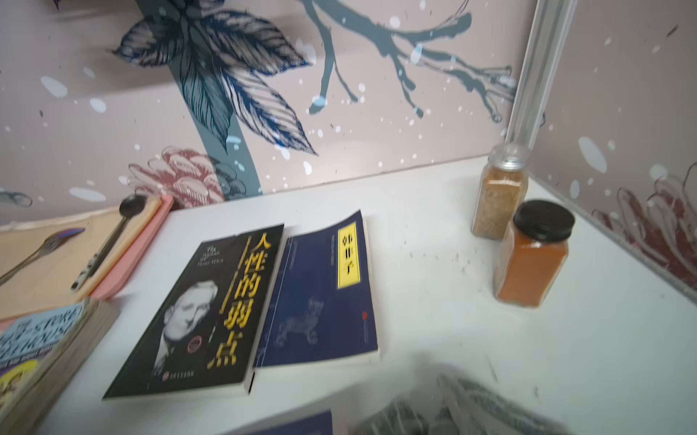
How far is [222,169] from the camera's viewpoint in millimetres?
491

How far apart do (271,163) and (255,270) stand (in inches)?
10.15

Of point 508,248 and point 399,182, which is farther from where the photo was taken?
point 399,182

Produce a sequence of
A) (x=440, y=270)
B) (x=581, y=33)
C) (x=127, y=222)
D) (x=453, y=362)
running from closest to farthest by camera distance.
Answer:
(x=453, y=362) < (x=440, y=270) < (x=581, y=33) < (x=127, y=222)

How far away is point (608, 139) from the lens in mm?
318

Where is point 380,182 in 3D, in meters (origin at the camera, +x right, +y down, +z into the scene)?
(0.061, -0.075, 0.457)

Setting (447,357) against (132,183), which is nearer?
(447,357)

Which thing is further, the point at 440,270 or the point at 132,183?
the point at 132,183

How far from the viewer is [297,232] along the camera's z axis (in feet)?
1.234

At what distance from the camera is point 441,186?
1.385ft

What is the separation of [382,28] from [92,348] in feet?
1.827

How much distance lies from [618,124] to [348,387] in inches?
16.91

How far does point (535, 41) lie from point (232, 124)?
528 mm

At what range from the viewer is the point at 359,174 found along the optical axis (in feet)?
1.693

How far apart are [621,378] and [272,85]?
1.732ft

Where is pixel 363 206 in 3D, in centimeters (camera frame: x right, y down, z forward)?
(2.7, -2.9, 40.5)

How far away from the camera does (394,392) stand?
193 mm

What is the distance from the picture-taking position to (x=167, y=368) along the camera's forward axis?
23.1cm

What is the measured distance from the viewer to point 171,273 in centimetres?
35.1

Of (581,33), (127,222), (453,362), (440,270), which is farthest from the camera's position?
(127,222)

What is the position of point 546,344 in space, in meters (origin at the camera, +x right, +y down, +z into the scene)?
(0.162, 0.090, 0.198)

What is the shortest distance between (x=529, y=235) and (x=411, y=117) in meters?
0.337

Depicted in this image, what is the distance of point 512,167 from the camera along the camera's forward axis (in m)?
0.267
